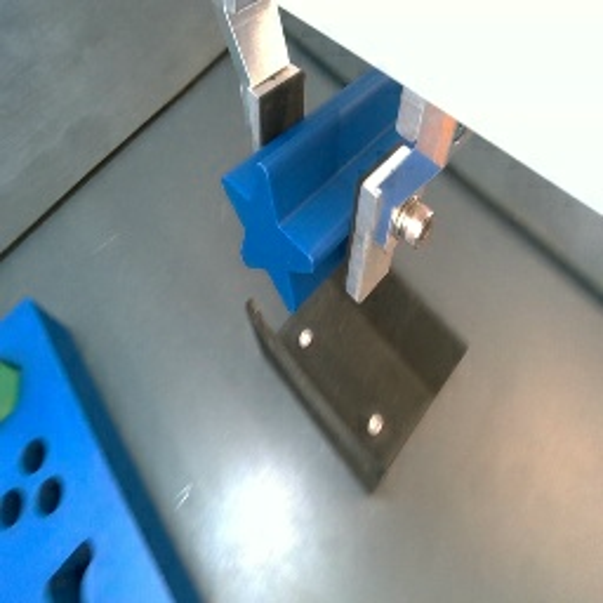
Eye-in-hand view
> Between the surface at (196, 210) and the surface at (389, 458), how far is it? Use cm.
About 25.3 cm
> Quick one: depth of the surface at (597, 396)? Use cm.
About 28.2 cm
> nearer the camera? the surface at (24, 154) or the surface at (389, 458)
The surface at (389, 458)
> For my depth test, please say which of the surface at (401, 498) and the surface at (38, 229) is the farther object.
The surface at (38, 229)
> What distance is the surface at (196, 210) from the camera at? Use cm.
About 37.5 cm
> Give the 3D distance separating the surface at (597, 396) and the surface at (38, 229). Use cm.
About 52.6 cm
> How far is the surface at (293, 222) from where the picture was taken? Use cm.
About 12.4 cm
